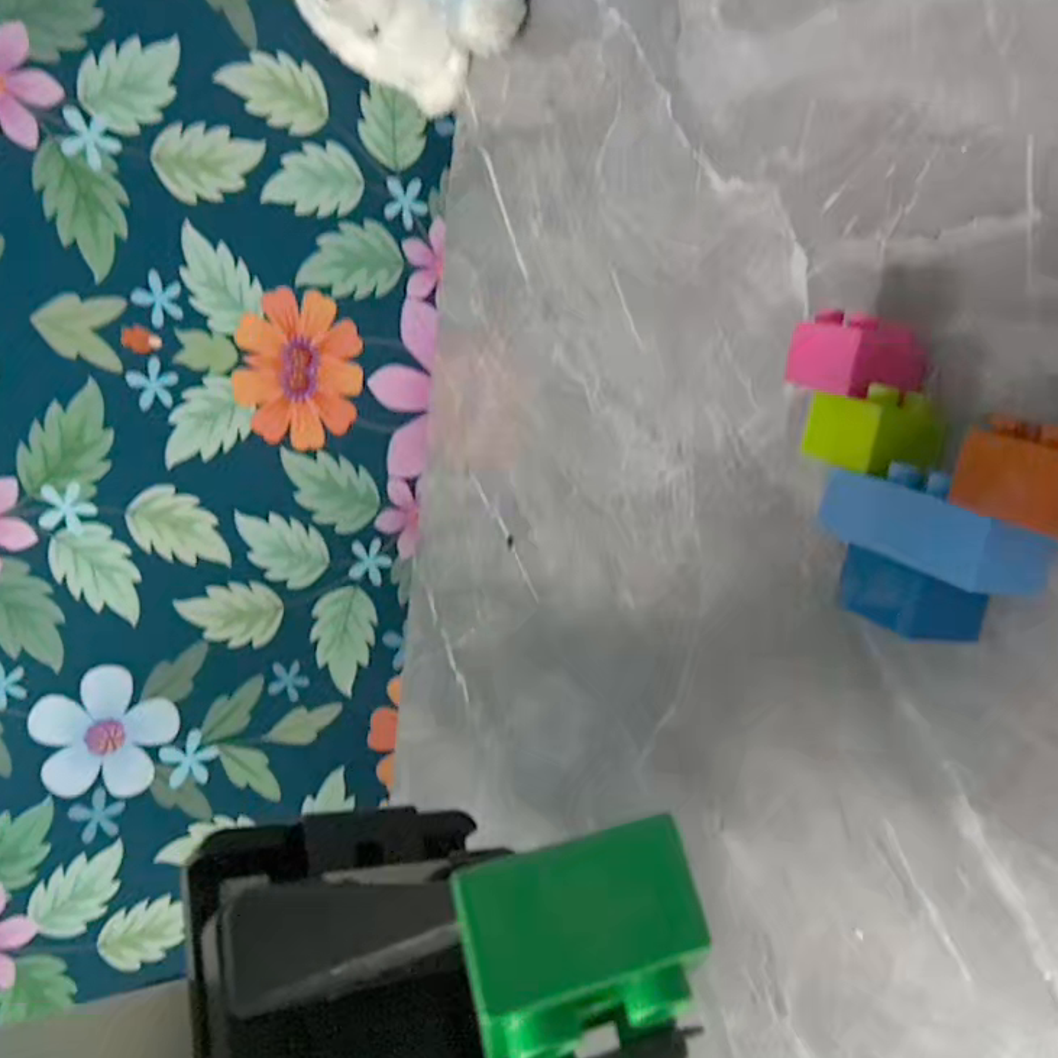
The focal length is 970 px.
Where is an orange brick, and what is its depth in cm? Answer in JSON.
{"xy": [1047, 478], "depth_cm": 24.2}
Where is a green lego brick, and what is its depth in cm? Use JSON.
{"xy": [623, 924], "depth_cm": 13.9}
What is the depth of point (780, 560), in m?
0.369
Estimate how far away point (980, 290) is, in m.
0.298
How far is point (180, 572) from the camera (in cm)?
67.1
